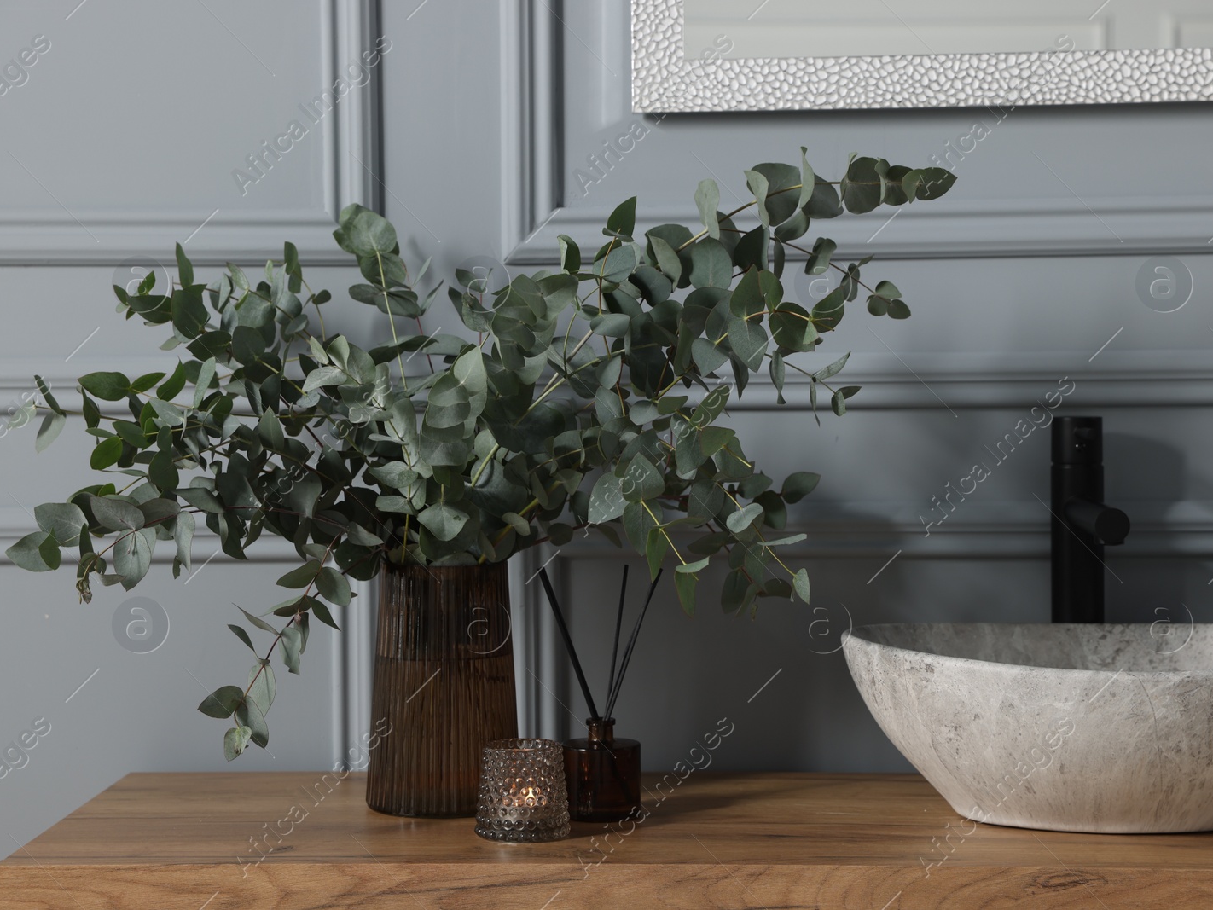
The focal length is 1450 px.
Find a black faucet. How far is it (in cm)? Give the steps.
Pixel: (1079, 518)
Edges: (1079, 418), (1079, 620)
Span in pixels = 620 - 418 = 202 px
True span ≈ 17.1 cm
Depth = focal length × true span / span in pixels = 1450 × 17.1 / 202 = 122.7 cm
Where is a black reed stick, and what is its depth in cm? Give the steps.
Pixel: (568, 641)
Edges: (541, 569), (595, 716)
Span in pixels = √((595 - 541)² + (716 - 569)²) = 157 px
True span ≈ 12.6 cm
Depth = focal length × true span / span in pixels = 1450 × 12.6 / 157 = 116.4 cm
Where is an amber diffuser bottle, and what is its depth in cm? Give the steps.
Pixel: (600, 744)
Edges: (602, 820), (624, 566)
Span in pixels = √((624 - 602)² + (820 - 566)²) = 255 px
True span ≈ 19.4 cm
Depth = focal length × true span / span in pixels = 1450 × 19.4 / 255 = 110.3 cm
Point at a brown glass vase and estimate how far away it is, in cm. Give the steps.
Pixel: (438, 686)
Edges: (422, 814), (455, 566)
Span in pixels = √((455 - 422)² + (814 - 566)²) = 250 px
True span ≈ 19.3 cm
Depth = focal length × true span / span in pixels = 1450 × 19.3 / 250 = 111.9 cm
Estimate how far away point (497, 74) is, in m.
1.353
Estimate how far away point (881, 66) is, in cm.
133.0
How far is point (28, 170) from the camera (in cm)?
136.5
